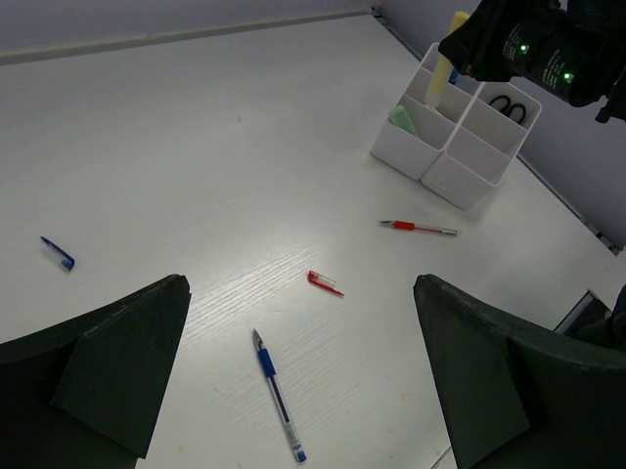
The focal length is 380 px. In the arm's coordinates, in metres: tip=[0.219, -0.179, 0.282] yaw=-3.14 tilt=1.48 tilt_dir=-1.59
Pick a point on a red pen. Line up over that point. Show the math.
Red pen: pixel (401, 225)
Going straight down, the gripper lands at: (234, 408)
Offset right in the picture ≈ 0.205 m
Offset up in the picture ≈ 0.251 m
Picture right, in the arm's axes = (cos(yaw), sin(yaw)) = (cos(-3.14), sin(-3.14)) = (-1.000, -0.002)
Picture up, in the arm's axes = (-sin(yaw), cos(yaw)) = (0.002, -1.000)
Move = offset right * picture right + offset up * picture up = 0.205 * (-1.000, -0.002) + 0.251 * (0.002, -1.000) = (-0.204, -0.251) m
New position = tip + move = (0.219, -0.179) + (-0.204, -0.251) = (0.015, -0.430) m
Length of the move = sqrt((-0.204)^2 + (-0.251)^2) = 0.323 m
Already lined up (within 0.02 m)? 0.323 >= 0.02, so no
